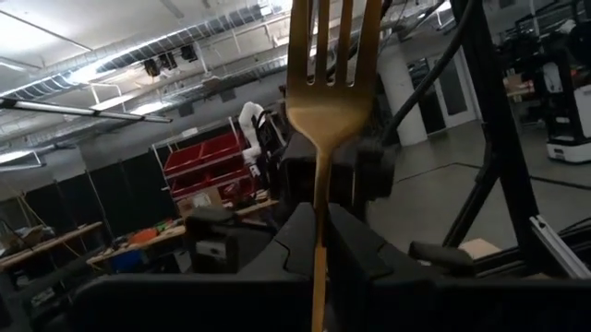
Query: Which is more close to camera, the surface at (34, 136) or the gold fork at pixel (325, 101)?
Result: The nearer one is the gold fork at pixel (325, 101).
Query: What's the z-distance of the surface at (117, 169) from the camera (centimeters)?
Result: 424.2 cm.
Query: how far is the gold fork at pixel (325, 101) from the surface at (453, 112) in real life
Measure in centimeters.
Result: ~609.3 cm
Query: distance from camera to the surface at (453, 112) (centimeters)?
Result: That's 540.1 cm.
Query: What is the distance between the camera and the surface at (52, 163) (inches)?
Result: Looks like 172.5 in.
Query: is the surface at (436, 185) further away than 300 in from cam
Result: no
